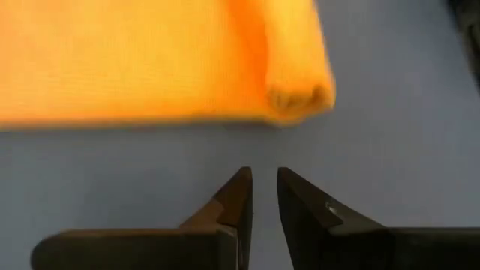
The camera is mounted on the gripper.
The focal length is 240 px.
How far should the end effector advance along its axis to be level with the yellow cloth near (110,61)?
33 mm
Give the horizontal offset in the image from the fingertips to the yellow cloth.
78 mm to the left
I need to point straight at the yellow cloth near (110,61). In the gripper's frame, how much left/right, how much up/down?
78 mm to the left, then 50 mm up
